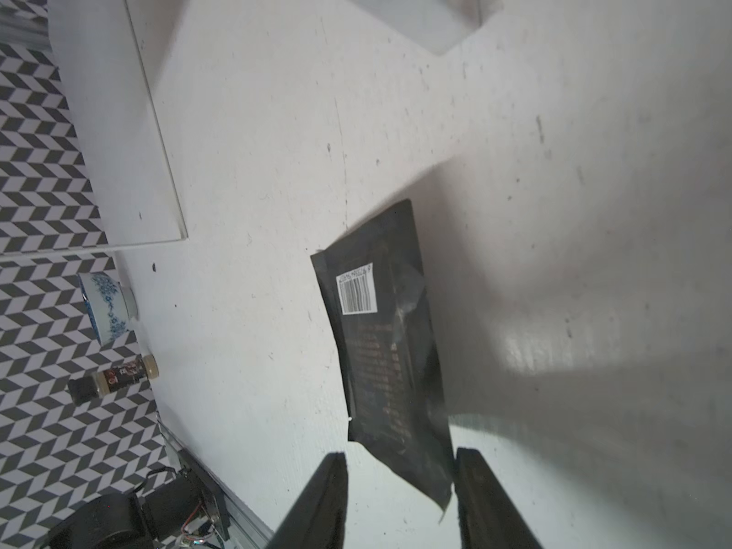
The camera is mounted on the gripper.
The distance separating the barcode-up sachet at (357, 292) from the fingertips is 5.1 centimetres.
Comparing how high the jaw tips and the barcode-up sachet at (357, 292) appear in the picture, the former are lower.
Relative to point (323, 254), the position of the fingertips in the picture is lower.
